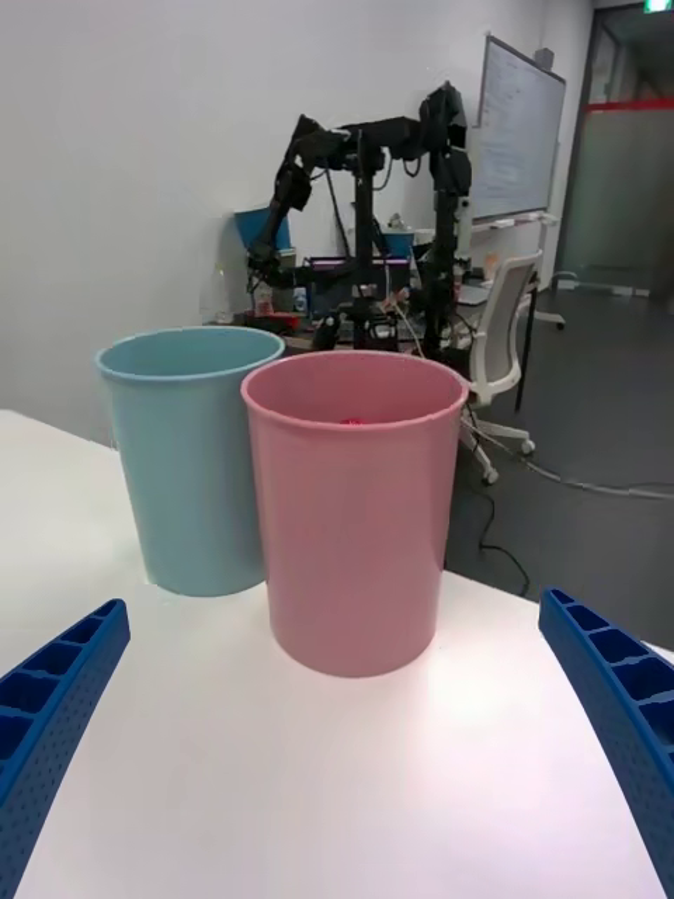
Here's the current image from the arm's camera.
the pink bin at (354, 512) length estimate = 27 cm.
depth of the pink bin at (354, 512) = 36 cm.
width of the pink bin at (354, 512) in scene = 14 cm.
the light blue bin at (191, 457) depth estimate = 46 cm.
